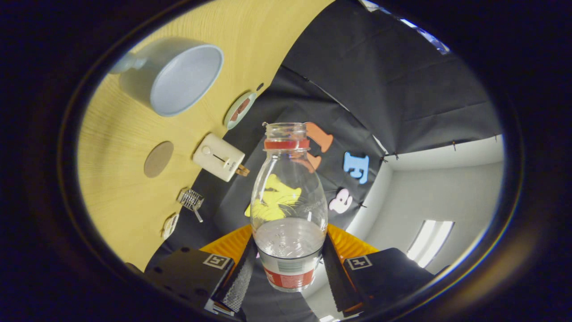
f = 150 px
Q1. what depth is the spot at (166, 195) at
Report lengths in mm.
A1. 382 millimeters

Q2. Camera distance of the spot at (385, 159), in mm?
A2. 1522 millimeters

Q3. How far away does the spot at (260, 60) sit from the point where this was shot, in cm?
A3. 37.6 centimeters

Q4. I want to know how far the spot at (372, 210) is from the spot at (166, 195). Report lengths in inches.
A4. 75.1 inches

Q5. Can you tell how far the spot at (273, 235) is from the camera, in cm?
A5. 9.2 centimeters

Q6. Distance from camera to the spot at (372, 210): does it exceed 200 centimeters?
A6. No

